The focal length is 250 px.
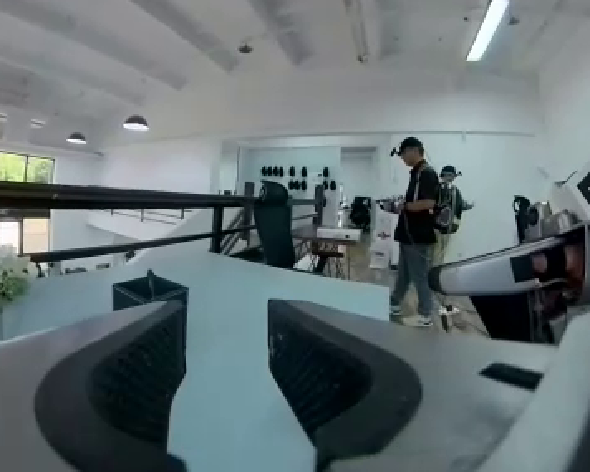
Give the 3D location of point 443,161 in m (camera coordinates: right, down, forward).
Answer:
(2.472, -1.103, 3.882)

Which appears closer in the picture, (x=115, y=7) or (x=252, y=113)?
(x=115, y=7)

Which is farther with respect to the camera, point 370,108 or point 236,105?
point 236,105

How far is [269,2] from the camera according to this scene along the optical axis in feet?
8.534

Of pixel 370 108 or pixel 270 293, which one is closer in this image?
pixel 270 293

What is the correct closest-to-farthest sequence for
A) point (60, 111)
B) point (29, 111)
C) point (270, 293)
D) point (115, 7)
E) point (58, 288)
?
point (58, 288), point (270, 293), point (115, 7), point (29, 111), point (60, 111)

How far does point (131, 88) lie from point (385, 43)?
5.687 m

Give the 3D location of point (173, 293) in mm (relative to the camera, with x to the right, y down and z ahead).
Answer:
(-189, 100, 374)

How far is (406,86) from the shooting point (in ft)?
12.577

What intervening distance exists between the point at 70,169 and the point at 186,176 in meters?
3.739

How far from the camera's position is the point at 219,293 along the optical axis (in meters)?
0.711

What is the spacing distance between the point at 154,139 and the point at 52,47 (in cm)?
334.9

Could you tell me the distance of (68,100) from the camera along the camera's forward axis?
4.038m

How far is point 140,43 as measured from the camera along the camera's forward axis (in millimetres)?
3176

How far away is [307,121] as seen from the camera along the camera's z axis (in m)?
4.486

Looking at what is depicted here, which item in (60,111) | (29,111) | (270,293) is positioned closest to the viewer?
(270,293)

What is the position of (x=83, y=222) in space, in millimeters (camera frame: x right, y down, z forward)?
(-6705, -128, 6314)

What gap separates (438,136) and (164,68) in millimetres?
5631

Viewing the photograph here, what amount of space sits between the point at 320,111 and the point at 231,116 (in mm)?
1963

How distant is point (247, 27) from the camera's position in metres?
3.249

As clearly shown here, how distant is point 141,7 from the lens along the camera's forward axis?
2175mm

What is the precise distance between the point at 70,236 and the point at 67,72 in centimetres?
517.3

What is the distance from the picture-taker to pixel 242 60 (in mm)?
4311
